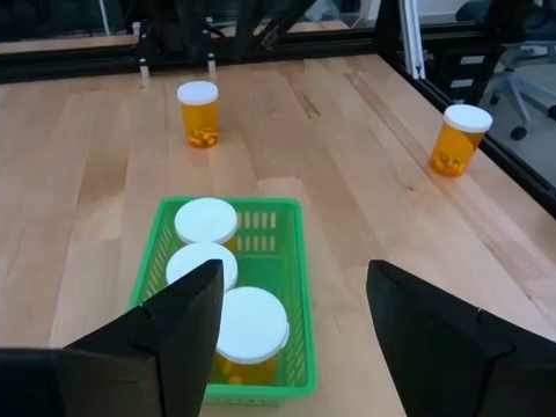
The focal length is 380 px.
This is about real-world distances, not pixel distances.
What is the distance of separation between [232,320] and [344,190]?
234 millimetres

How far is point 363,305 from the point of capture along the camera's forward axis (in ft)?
0.997

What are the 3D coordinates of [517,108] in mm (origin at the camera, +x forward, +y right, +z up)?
(2151, 1315, 553)

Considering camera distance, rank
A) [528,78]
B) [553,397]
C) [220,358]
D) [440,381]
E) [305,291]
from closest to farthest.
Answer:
[553,397] → [440,381] → [220,358] → [305,291] → [528,78]

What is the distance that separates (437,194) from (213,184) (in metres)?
0.239

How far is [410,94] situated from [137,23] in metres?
0.526

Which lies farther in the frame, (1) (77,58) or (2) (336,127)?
(1) (77,58)

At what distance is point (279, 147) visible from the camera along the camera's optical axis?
0.459m

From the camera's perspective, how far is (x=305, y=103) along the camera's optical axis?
54.3 centimetres

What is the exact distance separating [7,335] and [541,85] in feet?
9.797

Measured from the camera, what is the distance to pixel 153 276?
254mm

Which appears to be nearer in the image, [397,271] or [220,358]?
[397,271]

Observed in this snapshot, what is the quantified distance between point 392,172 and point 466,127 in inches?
3.34

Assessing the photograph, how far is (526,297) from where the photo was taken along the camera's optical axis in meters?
0.319

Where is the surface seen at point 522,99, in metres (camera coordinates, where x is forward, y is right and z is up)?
(2.297, 1.437, 0.644)

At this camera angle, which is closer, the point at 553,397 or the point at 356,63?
the point at 553,397

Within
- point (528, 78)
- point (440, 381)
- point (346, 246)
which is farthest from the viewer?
point (528, 78)

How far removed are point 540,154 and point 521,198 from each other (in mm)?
1885

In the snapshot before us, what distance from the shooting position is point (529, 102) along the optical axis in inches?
90.37

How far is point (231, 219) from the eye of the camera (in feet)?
0.890

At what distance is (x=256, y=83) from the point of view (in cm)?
58.2

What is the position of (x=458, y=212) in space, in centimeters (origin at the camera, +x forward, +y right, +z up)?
(39.0, 18.1, -0.4)

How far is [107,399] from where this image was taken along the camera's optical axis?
43mm
